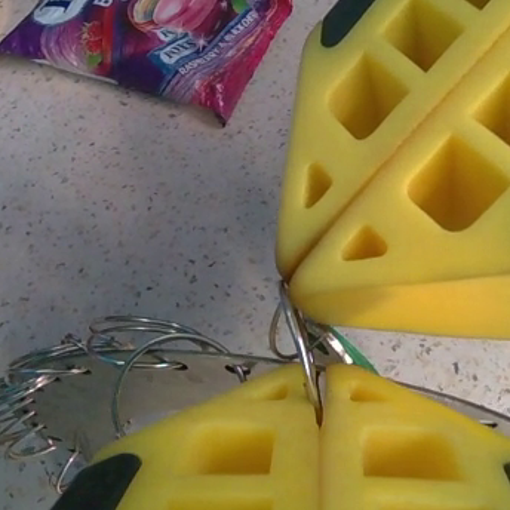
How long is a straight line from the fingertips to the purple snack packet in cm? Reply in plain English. Distance from the claw tips to the purple snack packet is estimated at 30.4 centimeters.
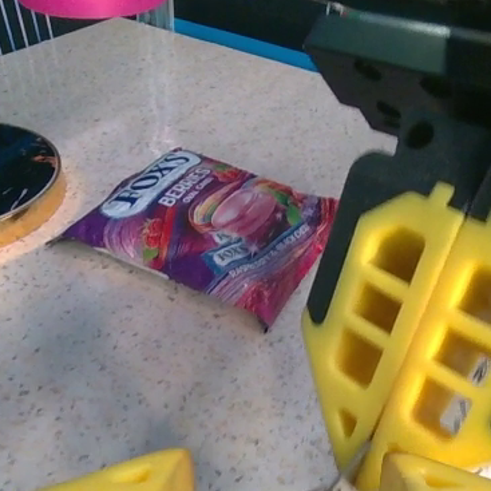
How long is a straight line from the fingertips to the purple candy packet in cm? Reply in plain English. Distance from the claw tips to the purple candy packet is estimated at 25.0 centimeters.
